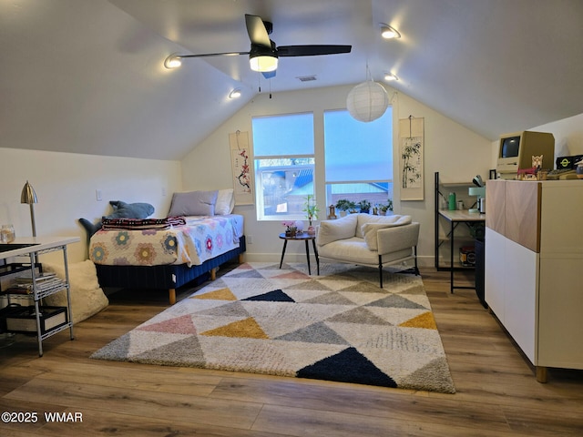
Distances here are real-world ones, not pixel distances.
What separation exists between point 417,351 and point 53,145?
3.54 meters

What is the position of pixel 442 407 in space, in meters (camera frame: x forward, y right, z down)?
(1.95, 0.78, 0.98)

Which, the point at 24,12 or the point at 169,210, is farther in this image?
the point at 169,210

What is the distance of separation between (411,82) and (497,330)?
2.71m

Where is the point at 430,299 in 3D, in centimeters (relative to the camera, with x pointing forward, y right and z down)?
(361, 134, 78)

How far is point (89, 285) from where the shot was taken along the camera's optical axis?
3.57m

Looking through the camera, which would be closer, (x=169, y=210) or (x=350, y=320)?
(x=350, y=320)

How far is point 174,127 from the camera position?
15.4ft

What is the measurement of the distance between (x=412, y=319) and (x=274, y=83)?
3339mm

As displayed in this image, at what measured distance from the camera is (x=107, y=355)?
2.66 meters

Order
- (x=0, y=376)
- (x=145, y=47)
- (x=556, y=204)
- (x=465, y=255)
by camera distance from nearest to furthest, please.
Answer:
(x=556, y=204)
(x=0, y=376)
(x=145, y=47)
(x=465, y=255)

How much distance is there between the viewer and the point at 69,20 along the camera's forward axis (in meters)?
2.43

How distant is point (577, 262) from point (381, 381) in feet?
4.15

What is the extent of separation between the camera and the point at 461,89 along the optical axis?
11.4 ft

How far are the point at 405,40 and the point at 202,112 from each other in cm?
271

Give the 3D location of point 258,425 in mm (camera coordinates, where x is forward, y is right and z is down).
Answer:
(1869, -166, 1034)

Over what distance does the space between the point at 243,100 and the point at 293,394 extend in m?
4.18

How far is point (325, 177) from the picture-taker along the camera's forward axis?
5293 millimetres

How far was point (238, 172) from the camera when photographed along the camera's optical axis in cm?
551

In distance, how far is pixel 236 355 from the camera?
2.58 meters

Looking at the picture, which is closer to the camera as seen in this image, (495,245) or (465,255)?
(495,245)

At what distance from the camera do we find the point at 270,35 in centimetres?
323

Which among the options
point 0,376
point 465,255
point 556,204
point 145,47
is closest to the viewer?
point 556,204
